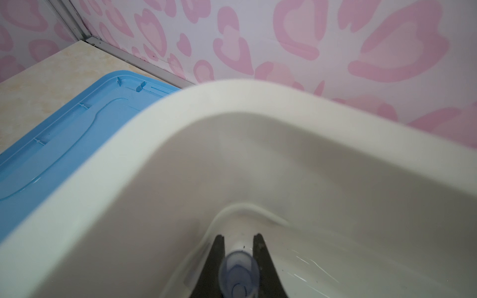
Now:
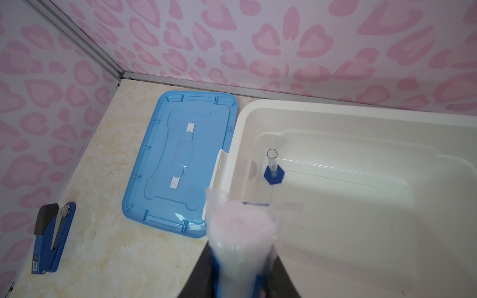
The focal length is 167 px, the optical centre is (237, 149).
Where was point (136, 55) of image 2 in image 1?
[103, 11]
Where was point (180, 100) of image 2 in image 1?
[136, 89]
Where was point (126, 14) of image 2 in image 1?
out of view
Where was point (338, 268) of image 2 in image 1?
out of view
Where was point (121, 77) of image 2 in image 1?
[83, 40]
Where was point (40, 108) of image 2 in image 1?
out of view
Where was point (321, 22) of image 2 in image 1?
out of view
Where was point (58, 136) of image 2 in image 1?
out of view
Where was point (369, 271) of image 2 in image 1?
out of view
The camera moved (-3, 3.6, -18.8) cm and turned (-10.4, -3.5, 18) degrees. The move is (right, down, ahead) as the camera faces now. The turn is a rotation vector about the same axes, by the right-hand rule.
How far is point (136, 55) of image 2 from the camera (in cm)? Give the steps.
Same point in image 1: (103, 11)
Lens distortion: small, but non-square pixels can throw off triangulation
Depth ≈ 50.3 cm
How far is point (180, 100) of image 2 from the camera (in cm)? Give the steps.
Same point in image 1: (136, 89)
Lens distortion: small
Without the rotation = (136, 89) rotated by (10.4, 3.5, -18) degrees = (125, 91)
Disparity in x = 125 − 180 = -55 px
Pixels from centre = 125 − 237 = -112 px
Depth = (focal length × move right − pixels from centre × move ahead) ÷ disparity = (167 × (-3) − (-112) × (-18.8)) ÷ (-55) = (-501 − 2105.6) ÷ (-55) = -2606.6 ÷ (-55) = 47.4 cm
